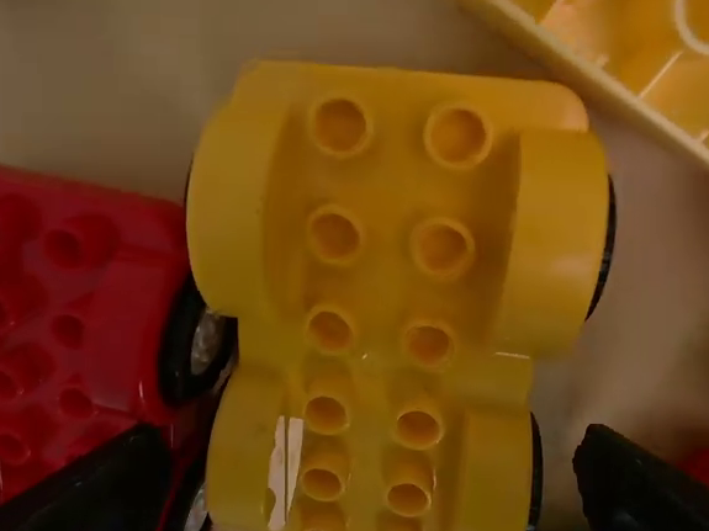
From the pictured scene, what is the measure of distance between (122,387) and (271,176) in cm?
4.3

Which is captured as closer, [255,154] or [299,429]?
[255,154]

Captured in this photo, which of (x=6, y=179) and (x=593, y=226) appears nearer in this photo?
(x=593, y=226)

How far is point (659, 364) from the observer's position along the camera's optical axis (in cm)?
9.4

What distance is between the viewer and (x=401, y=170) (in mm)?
67

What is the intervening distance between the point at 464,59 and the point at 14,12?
0.279ft

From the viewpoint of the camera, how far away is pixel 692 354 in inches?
3.64

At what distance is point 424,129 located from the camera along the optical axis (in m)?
0.064

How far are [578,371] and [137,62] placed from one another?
4.21 inches

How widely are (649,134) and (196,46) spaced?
8.0 cm

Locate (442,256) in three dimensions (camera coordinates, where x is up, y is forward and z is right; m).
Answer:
(0.001, 0.067, 0.012)

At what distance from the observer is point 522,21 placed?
60 mm

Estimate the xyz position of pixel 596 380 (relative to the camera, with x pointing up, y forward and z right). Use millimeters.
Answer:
(-24, 98, 50)

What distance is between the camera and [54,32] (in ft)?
0.306

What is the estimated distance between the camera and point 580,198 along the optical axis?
0.199 ft

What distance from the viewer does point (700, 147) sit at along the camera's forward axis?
0.061 metres

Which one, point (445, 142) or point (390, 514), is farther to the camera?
point (390, 514)

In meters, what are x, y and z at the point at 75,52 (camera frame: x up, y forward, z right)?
(0.041, 0.094, -0.053)

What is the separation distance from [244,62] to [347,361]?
57 mm

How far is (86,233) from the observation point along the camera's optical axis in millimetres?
77

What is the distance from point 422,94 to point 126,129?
6.4 centimetres
